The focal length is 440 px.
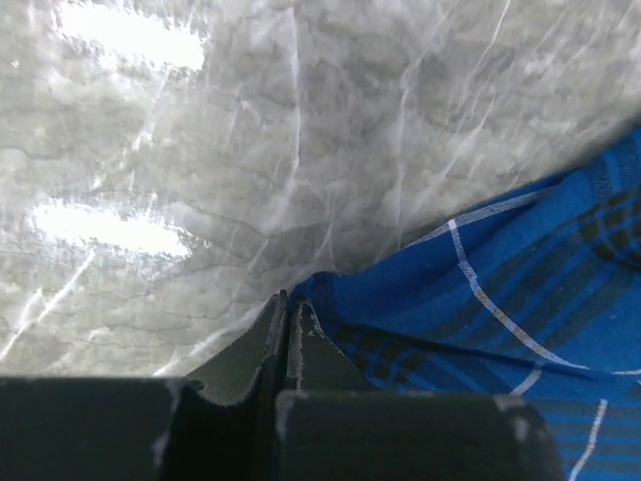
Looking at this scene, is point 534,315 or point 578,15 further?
point 534,315

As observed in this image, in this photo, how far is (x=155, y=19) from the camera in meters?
0.119

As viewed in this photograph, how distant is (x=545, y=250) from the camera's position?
15.1 centimetres

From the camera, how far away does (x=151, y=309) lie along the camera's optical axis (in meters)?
0.148

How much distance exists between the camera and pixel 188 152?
132 mm

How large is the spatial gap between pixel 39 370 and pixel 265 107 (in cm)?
12.0

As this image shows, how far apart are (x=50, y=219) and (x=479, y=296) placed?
5.61 inches

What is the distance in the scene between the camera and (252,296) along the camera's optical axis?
15.1 centimetres

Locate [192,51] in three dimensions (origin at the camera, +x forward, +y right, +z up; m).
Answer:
(0.123, -0.036, 0.053)

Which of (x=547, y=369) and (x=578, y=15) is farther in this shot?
(x=547, y=369)

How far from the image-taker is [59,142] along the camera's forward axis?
12.5 cm

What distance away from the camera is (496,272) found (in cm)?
15.2

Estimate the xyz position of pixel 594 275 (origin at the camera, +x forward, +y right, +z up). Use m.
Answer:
(0.153, 0.095, -0.012)

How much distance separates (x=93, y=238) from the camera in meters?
0.136

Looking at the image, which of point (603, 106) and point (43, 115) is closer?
point (43, 115)

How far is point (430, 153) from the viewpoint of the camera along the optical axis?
0.143 metres

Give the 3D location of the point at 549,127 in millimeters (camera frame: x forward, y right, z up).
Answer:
(145, 75, 37)

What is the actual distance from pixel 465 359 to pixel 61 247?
14.4cm

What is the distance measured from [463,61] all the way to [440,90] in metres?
0.011

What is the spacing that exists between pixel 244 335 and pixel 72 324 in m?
0.077
